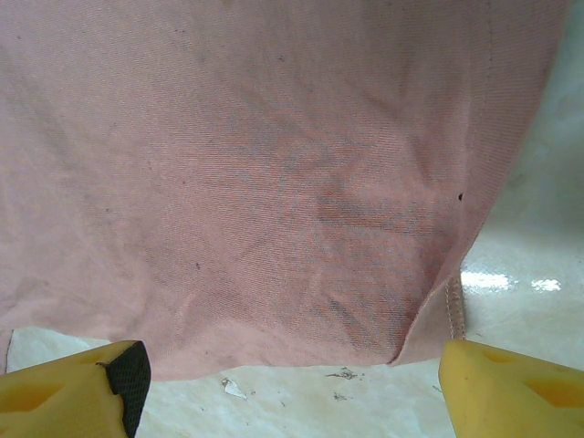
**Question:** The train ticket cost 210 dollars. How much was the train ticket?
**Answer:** 210 dollars

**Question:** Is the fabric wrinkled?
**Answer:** Yes, it has some creases.

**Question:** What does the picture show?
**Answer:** A piece of pink fabric lies on a shiny pale surface, with two yellow gripper fingers at the bottom edge of the view.

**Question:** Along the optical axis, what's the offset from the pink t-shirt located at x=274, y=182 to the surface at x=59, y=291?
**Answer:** 11.3 cm

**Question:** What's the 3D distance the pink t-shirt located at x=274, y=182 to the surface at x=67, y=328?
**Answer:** 23.3 cm

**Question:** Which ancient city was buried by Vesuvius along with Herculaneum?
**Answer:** Pompeii was buried by the eruption of Vesuvius in 79 AD.

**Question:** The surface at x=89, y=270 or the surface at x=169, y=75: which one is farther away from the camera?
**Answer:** the surface at x=89, y=270

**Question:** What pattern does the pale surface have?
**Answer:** Marble-like veins and mottling

